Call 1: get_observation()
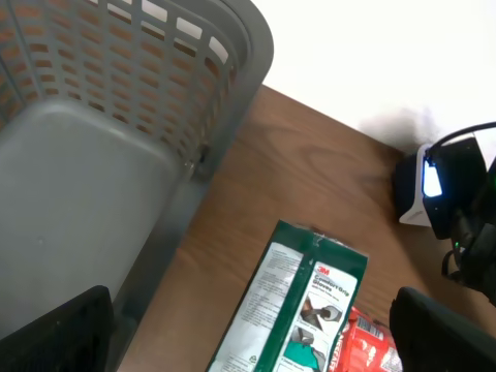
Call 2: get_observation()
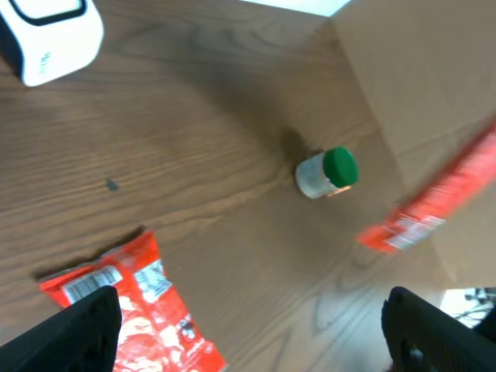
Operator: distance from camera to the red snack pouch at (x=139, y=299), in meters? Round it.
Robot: approx. 0.30 m
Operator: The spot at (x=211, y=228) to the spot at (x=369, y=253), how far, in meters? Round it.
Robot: approx. 0.38 m
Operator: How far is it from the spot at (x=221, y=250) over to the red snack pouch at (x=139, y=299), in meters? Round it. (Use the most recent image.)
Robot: approx. 0.14 m
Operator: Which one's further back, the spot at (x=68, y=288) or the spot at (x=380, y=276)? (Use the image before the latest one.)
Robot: the spot at (x=380, y=276)
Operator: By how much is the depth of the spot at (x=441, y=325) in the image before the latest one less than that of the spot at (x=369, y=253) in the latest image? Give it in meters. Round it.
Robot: 0.60 m
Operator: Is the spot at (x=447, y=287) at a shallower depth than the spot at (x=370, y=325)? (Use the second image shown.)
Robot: no
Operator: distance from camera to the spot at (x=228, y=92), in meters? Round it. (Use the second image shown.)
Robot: approx. 0.53 m
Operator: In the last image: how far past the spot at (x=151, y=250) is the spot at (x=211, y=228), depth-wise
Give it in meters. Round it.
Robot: approx. 0.09 m
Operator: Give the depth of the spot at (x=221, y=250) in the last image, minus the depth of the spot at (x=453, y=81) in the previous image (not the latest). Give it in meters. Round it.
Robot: -0.07 m
